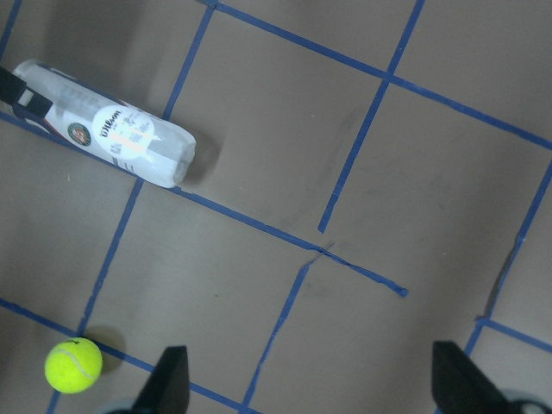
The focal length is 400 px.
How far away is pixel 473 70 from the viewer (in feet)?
1.642

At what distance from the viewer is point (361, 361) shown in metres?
0.530

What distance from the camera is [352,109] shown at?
0.510m

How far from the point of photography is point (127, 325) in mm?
541

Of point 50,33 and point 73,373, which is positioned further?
point 50,33

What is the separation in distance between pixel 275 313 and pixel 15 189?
38.7cm

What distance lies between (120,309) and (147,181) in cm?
17.7

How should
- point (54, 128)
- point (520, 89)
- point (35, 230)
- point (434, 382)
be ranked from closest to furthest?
point (434, 382) → point (54, 128) → point (520, 89) → point (35, 230)

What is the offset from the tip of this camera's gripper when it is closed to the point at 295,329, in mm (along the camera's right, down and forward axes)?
(12, 102, 371)

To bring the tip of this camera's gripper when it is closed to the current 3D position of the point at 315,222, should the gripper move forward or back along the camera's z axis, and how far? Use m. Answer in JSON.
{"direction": "forward", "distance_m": 0.361}

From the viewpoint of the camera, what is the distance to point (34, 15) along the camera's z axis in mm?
520

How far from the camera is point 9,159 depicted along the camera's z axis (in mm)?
534

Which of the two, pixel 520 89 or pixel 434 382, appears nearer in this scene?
pixel 434 382

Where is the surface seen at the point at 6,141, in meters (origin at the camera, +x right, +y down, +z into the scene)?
(-0.361, -0.090, 0.532)

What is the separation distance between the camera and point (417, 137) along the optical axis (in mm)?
509

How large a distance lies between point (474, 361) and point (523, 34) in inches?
16.60

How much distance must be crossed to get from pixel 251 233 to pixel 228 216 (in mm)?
36

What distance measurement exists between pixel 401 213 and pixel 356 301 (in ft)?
0.422

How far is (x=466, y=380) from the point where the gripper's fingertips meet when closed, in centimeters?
6.1

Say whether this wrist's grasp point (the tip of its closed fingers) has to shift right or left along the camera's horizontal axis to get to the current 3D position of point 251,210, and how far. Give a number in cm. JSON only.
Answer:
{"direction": "left", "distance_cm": 4.6}

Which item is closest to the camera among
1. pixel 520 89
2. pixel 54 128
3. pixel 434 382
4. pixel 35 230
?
pixel 434 382

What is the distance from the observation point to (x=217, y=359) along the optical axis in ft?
1.767

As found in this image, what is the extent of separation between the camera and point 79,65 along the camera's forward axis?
52.2cm

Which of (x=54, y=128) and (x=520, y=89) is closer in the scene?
(x=54, y=128)

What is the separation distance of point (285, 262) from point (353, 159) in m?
0.160

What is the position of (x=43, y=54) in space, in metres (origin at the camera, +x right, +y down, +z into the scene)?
(-0.306, -0.202, 0.522)

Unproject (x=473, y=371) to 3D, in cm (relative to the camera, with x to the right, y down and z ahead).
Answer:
(6.0, 5.0, 12.1)
